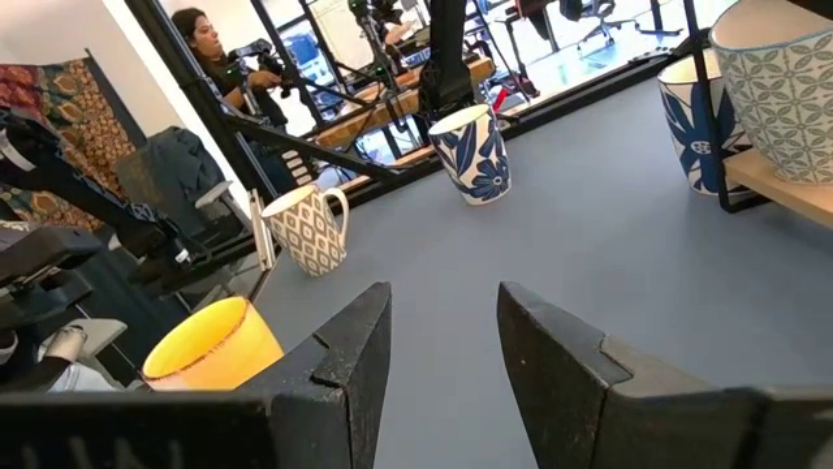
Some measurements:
Operator: Relative to the hand, does the patterned mug at (466, 138) fall on the left or right?
Robot: right
Operator: how far ahead of the gripper tips is the patterned mug at (466, 138) along its axis
[inches] Number only.
Robot: 16.5
